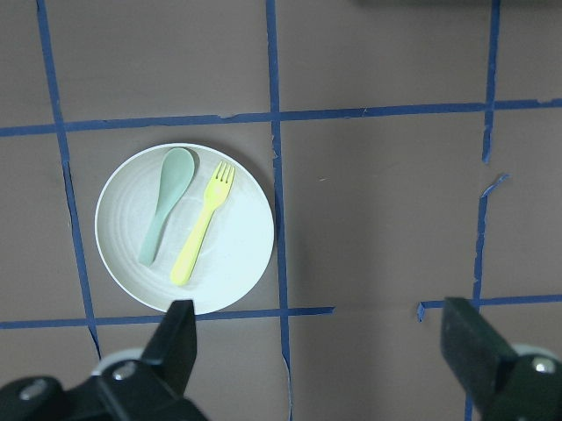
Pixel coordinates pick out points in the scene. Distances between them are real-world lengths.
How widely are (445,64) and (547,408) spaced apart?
430 mm

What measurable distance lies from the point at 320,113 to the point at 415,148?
115 millimetres

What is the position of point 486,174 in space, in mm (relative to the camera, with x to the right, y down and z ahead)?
(228, -39, 472)

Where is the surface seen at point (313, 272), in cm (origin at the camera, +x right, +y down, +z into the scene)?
(3.0, 7.7, 49.7)

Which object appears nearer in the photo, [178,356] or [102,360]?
[178,356]

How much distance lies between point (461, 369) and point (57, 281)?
49.7cm

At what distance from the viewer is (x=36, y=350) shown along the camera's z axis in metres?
0.514

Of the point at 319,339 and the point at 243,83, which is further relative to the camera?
the point at 319,339

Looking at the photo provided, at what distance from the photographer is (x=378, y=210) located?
0.480 m

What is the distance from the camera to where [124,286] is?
0.480m

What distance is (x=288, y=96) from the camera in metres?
0.450

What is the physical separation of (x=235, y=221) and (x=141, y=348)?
0.207 m

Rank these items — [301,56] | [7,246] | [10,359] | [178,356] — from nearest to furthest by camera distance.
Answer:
1. [178,356]
2. [301,56]
3. [7,246]
4. [10,359]

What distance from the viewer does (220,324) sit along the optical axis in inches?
20.16

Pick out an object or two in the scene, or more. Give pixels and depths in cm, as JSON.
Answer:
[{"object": "plate", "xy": [241, 259], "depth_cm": 48.8}]

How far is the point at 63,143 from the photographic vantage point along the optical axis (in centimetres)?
45.7

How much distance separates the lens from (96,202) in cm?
47.4

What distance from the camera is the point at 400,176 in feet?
1.547
